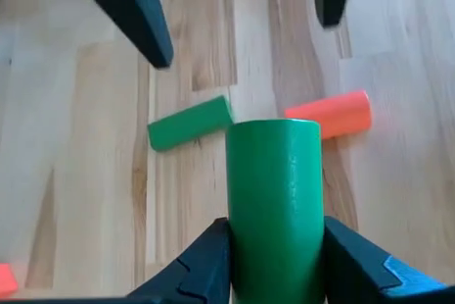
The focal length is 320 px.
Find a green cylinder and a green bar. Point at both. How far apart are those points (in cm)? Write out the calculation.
Green cylinder: pixel (272, 146), depth ≈ 9.0 cm
Green bar: pixel (203, 119), depth ≈ 27.2 cm
Gap across the image ≈ 5.9 cm
Depth gap = 27.2 - 9.0 = 18.2 cm
Straight-line distance = √(gap across the image² + depth gap²) = √(5.9² + 18.2²) = 19.1 cm
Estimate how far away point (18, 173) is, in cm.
32.5
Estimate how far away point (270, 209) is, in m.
0.09
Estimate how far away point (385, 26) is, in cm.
26.7
